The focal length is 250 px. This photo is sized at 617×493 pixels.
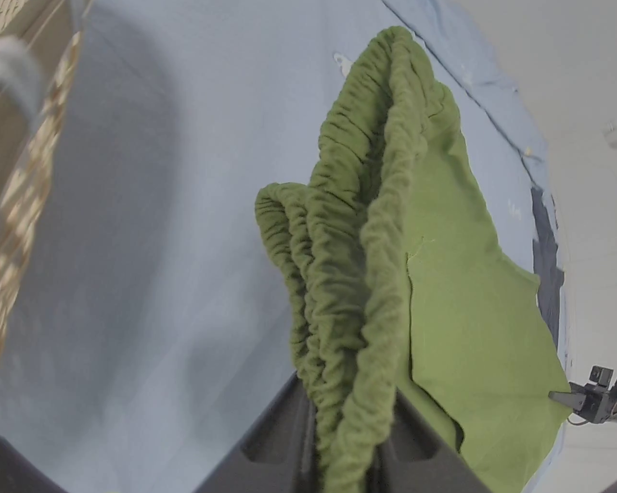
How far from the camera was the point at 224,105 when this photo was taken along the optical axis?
0.127 meters

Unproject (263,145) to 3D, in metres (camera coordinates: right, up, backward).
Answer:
(-0.026, 0.057, -0.136)

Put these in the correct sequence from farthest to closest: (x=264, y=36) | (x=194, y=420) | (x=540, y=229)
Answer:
(x=540, y=229), (x=264, y=36), (x=194, y=420)

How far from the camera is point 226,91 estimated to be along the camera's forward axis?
0.129 m

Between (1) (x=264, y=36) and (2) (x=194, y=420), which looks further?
(1) (x=264, y=36)

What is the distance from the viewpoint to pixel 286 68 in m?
0.155

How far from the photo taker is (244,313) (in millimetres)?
114

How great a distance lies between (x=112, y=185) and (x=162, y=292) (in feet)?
0.169

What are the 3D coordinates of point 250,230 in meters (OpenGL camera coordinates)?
(-0.029, 0.008, -0.123)

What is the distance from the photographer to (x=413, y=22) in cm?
31.5

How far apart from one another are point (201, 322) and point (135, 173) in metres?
0.073

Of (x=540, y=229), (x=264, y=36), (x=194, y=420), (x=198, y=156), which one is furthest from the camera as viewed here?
(x=540, y=229)

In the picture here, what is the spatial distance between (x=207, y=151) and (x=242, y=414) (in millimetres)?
128

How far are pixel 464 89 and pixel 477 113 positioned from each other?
0.057 meters

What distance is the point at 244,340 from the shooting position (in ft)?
0.366

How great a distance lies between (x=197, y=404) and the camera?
95 mm

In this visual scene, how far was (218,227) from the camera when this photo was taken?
115mm

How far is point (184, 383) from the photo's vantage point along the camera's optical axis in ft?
0.310

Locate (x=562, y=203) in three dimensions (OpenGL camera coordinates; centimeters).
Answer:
(115.3, 19.1, -78.3)

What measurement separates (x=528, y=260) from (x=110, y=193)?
62.3cm

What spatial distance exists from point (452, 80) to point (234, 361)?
54.0 centimetres

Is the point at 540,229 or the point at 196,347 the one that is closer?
the point at 196,347
